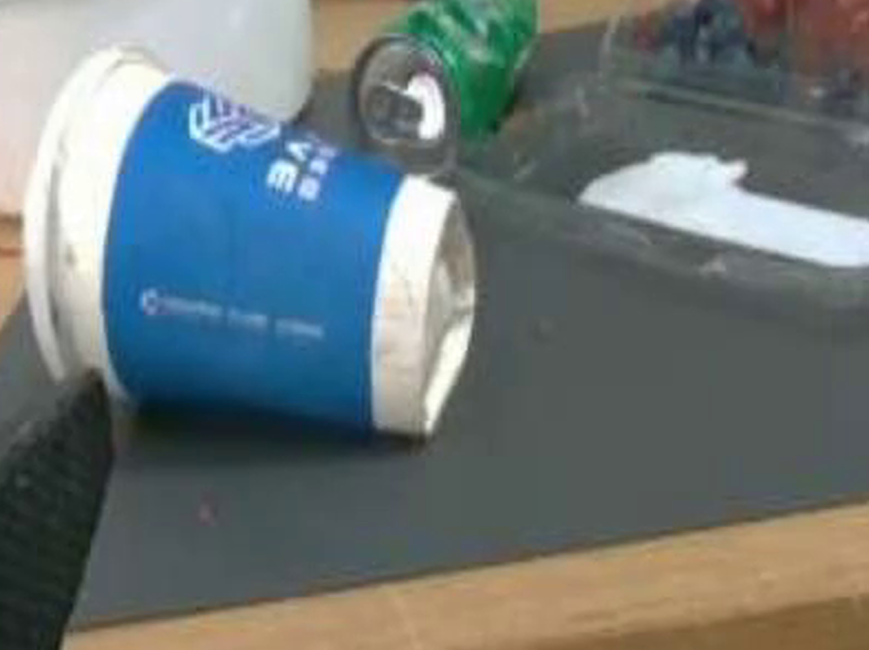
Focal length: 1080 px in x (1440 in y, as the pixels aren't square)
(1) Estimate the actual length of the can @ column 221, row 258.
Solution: 13.5 centimeters end to end.
